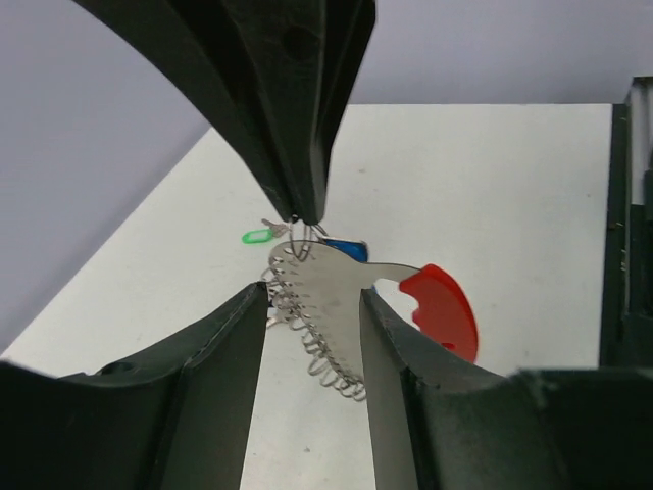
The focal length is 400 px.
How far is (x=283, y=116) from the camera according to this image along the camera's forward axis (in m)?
0.107

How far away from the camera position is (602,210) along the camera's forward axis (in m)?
0.458

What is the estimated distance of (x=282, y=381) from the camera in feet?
1.390

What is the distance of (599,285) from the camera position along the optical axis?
0.402 metres

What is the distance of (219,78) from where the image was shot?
0.316 ft

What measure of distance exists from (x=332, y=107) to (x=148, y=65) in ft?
2.316

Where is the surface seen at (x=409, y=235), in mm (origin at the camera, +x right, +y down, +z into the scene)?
(108, -18, 508)

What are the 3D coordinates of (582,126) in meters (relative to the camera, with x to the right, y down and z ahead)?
(0.361, -0.173, 0.556)

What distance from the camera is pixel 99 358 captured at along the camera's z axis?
509mm

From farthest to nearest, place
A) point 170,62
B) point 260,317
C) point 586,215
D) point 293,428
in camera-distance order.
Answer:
point 586,215 → point 293,428 → point 260,317 → point 170,62

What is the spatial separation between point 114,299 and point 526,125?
65.2 centimetres

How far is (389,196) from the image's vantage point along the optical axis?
564 mm

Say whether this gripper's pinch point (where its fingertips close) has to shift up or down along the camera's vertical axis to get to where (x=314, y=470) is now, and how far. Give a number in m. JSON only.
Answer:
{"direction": "down", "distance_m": 0.181}

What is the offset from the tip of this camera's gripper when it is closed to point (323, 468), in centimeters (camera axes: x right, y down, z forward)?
(0.5, 17.9, 20.9)

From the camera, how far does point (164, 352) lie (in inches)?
3.32

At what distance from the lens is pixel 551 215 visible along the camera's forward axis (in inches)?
18.56

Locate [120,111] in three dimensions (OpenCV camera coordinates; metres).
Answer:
(-0.346, -0.234, 0.676)

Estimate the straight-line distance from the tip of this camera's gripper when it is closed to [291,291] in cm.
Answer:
3.1

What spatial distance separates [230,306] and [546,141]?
57.5 centimetres

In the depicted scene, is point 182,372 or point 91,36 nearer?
point 182,372

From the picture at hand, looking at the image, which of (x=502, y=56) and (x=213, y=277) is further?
(x=502, y=56)

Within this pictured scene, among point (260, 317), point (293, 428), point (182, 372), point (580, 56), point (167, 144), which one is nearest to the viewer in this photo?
point (182, 372)

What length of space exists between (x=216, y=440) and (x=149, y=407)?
0.038m

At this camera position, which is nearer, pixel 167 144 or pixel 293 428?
pixel 293 428

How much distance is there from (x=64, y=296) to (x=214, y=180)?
29.8 centimetres

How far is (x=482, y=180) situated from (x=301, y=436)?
391mm

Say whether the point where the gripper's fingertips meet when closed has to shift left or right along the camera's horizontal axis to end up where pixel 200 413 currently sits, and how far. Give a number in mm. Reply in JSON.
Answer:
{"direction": "left", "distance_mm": 18}
